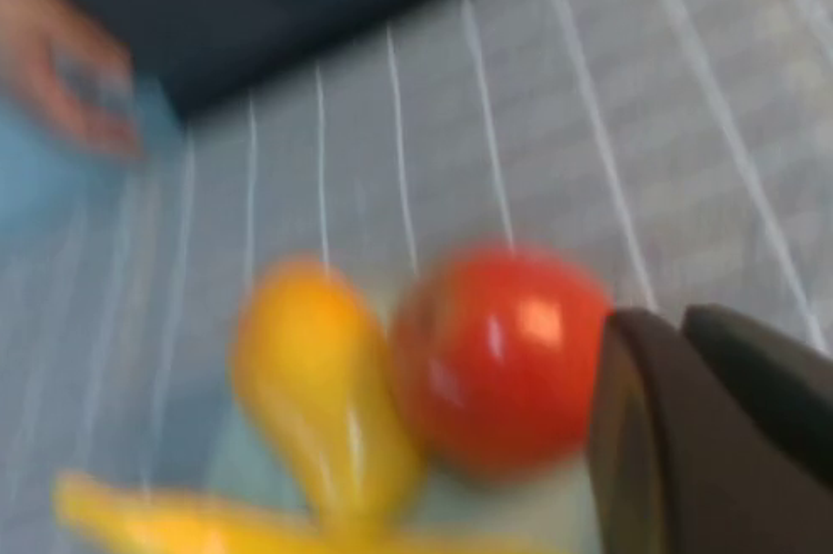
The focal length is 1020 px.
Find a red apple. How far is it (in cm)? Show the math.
Pixel: (497, 333)
Edge pixels: (471, 473), (513, 248)
Size in the image = √((513 − 471)² + (473 − 248)²) = 229 px
Physical size ≈ 7.6 cm
Distance = focal length × physical size / size in the image = 1020 × 7.6 / 229 = 33.9 cm
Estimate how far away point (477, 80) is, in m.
0.542
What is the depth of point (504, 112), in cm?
51.3
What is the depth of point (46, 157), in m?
0.756
